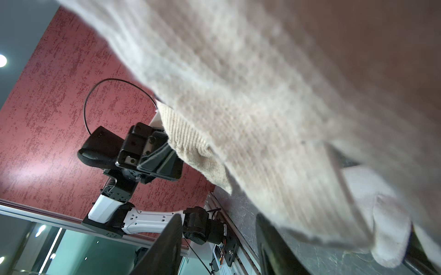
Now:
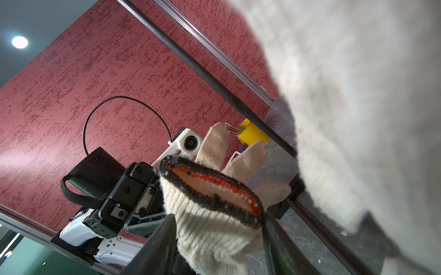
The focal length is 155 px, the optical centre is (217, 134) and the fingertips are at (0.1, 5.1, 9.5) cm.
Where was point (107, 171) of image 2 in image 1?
[113, 144]
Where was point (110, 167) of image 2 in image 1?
[114, 141]
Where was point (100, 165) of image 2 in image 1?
[105, 139]
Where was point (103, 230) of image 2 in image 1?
[119, 193]
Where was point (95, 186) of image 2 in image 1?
[105, 156]
